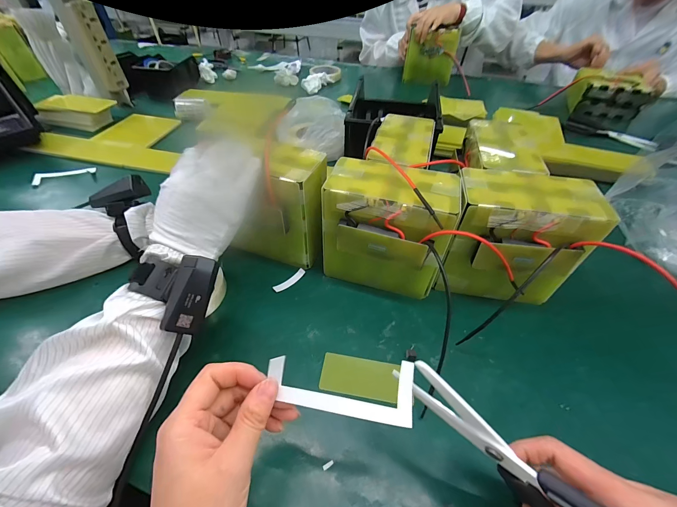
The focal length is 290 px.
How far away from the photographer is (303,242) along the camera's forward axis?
1.243 ft

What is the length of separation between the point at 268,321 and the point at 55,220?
1.022ft

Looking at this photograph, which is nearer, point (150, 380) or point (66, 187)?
point (150, 380)

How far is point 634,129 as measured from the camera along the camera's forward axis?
2.971 ft

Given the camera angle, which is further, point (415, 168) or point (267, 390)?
point (415, 168)

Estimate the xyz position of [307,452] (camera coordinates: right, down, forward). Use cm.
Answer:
(-2.8, 18.0, 26.5)

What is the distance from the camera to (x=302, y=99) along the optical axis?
64.2cm

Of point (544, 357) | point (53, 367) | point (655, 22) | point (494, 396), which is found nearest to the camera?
point (53, 367)

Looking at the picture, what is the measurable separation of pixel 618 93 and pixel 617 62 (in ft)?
0.957

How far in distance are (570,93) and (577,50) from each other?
0.140 metres

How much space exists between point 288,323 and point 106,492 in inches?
7.95

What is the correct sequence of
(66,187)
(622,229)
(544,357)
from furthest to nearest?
(66,187), (622,229), (544,357)

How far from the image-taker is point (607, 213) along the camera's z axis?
27.8cm

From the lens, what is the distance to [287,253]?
40.7 cm

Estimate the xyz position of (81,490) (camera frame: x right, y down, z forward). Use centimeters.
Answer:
(-18.7, 17.2, 21.3)

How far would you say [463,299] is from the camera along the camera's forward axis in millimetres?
389

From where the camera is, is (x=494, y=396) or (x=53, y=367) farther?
(x=494, y=396)

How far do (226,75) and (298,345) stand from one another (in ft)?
3.115

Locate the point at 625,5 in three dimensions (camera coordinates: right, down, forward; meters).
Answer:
(0.799, -0.693, 0.818)

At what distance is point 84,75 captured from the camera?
0.739 m

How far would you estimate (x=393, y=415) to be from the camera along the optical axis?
0.188m

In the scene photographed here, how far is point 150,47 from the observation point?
121.5 centimetres

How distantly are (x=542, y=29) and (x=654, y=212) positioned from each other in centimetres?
82.8
